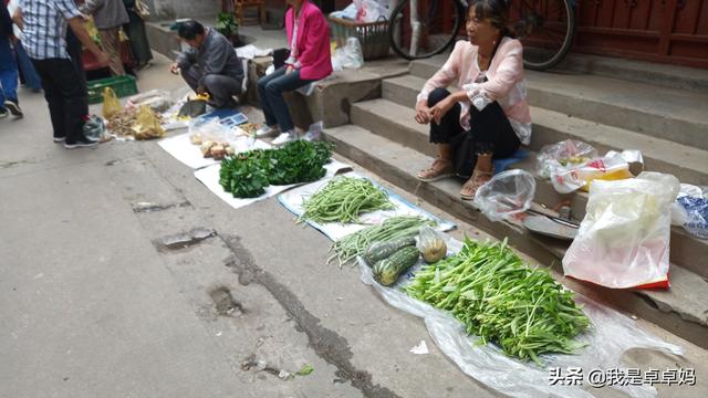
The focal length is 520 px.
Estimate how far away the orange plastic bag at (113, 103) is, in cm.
628.5
